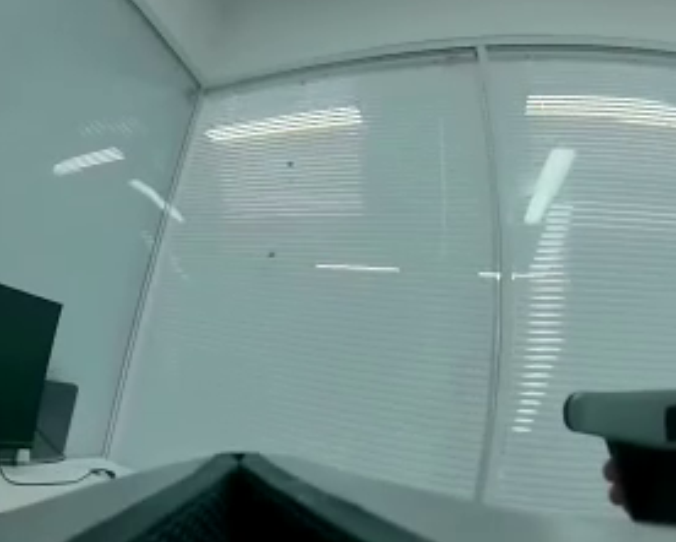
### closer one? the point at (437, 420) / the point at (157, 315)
Closer: the point at (437, 420)

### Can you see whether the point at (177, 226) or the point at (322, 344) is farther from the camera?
The point at (177, 226) is more distant.

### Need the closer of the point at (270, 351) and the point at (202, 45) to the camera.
The nearer one is the point at (270, 351).

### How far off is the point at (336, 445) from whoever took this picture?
Estimated at 97.5 centimetres.

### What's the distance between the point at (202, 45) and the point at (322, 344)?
My estimate is 150.7 centimetres.

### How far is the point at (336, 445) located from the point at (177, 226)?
I'd say 96.8 centimetres.

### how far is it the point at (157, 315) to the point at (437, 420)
It comes to 97.2 centimetres.

